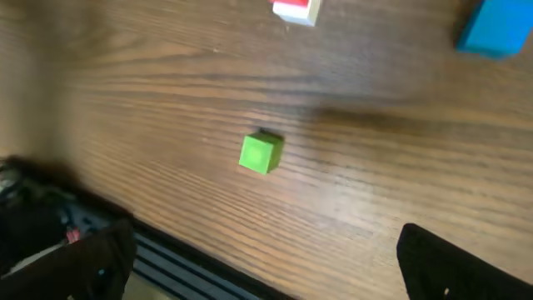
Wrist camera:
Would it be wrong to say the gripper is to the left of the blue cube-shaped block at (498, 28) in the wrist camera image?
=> no
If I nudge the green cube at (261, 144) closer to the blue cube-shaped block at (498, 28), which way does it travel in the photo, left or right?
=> right
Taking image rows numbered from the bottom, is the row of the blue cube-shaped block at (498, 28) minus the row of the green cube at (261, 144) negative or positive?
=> positive
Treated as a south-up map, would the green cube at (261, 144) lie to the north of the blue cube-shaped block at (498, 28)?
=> yes
